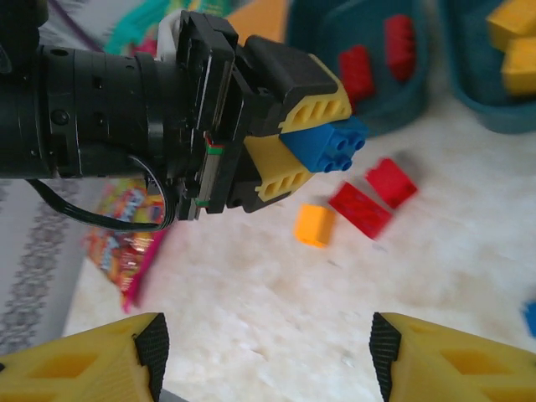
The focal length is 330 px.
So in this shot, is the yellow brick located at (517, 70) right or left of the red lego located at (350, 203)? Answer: Right
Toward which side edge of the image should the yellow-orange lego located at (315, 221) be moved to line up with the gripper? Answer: Left
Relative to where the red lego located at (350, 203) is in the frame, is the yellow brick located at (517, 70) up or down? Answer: Up
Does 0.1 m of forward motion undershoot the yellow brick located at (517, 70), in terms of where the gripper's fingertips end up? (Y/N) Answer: Y
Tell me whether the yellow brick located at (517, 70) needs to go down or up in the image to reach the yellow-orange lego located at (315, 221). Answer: Down
